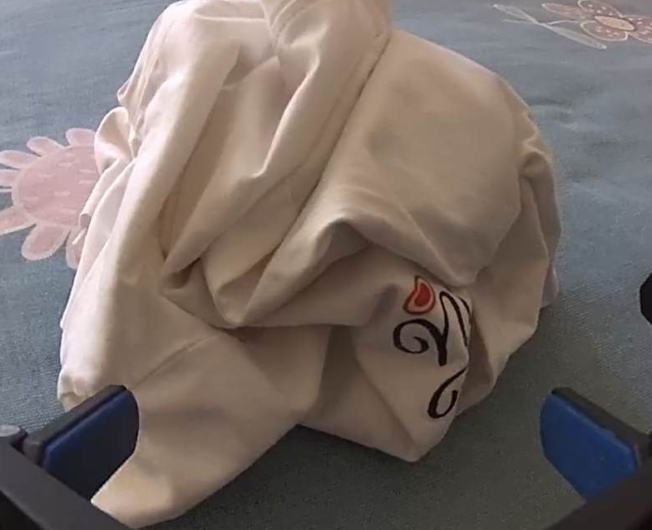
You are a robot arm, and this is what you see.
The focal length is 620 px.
[INFO] 3D distance between the point at column 135, row 39 and the point at column 473, row 93: 34.9 cm.
[INFO] closer one (the point at column 649, row 87, the point at column 473, row 93): The point at column 473, row 93.
[INFO] the point at column 451, row 328 camera range: 19.0 cm.
[INFO] lens-to-point at column 438, row 173 distance: 19.3 cm.
[INFO] farther object (the point at column 135, row 39 | the point at column 275, row 525): The point at column 135, row 39.
